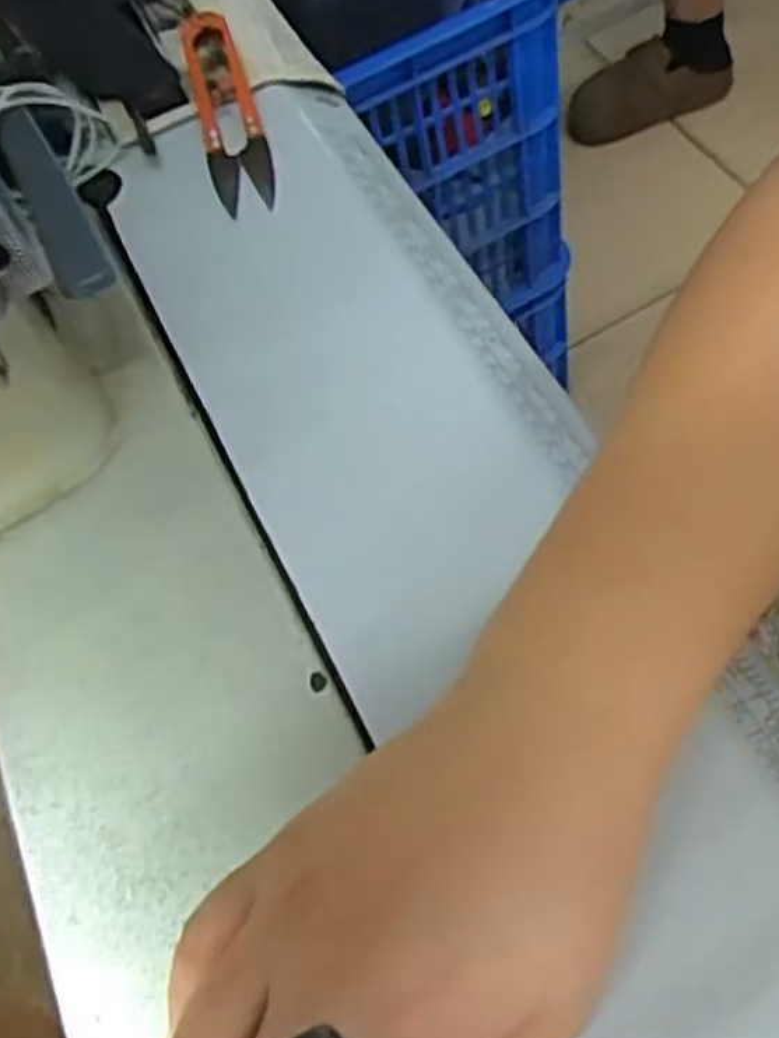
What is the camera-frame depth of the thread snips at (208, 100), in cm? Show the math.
Opposite edges: (186, 18), (237, 216)
Actual size parallel to the image plane ≈ 9.0 cm
Size in pixels = √((237 - 186)² + (216 - 18)²) = 204 px
Focal length ≈ 980 px
Depth = focal length · actual size / size in pixels = 980 · 9.0 / 204 = 43.2 cm
